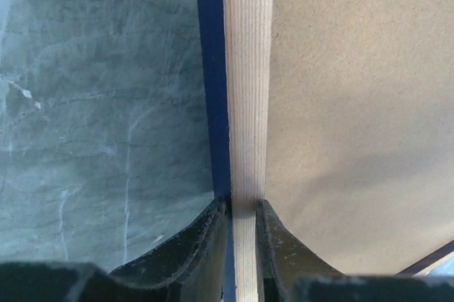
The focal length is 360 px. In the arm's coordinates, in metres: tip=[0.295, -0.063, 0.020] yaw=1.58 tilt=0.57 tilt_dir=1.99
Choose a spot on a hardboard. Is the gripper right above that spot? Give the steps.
Hardboard: pixel (436, 56)
Where the gripper would land: (241, 205)
Error right in the picture: about 0.103 m
Error up in the picture: about 0.044 m
Picture right, in the arm's axes = (cos(yaw), sin(yaw)) = (cos(1.58), sin(1.58)) = (-0.009, 1.000)
Picture up, in the arm's axes = (-sin(yaw), cos(yaw)) = (-1.000, -0.009)
Move = error right * picture right + error up * picture up = 0.103 * (-0.009, 1.000) + 0.044 * (-1.000, -0.009) = (-0.045, 0.103) m
Goal = tip + move = (0.295, -0.063) + (-0.045, 0.103) = (0.250, 0.040) m
Distance to move = sqrt((-0.045)^2 + 0.103^2) = 0.112 m
Lined up (within 0.02 m)? 0.112 >= 0.02, so no
